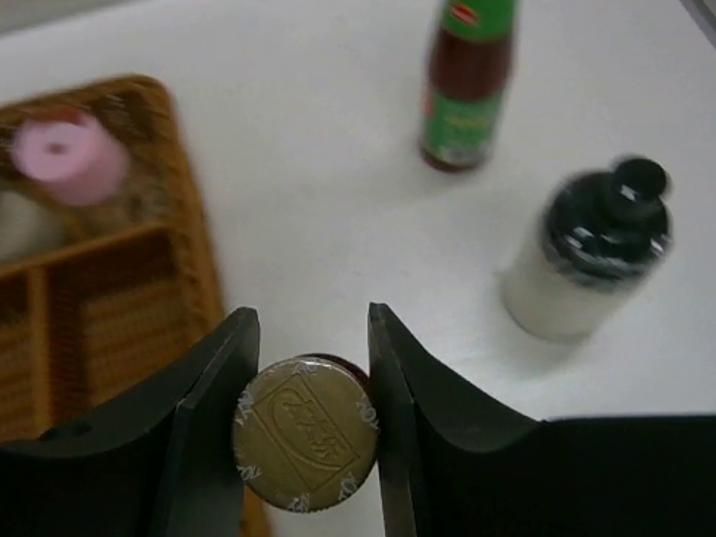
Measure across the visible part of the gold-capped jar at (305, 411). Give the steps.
Physical size: about 2.7 cm
Edge pixels: (305, 355), (305, 512)
Size in the image = 512 - 355 = 157 px
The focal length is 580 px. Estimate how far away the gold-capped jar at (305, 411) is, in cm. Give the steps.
Distance = focal length * physical size / size in the image = 580 * 2.7 / 157 = 10.0 cm
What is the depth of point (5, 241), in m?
0.354
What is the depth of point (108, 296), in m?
0.390
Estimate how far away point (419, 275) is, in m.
0.385
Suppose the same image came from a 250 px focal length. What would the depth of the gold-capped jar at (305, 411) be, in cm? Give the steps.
Distance = focal length * physical size / size in the image = 250 * 2.7 / 157 = 4.3 cm
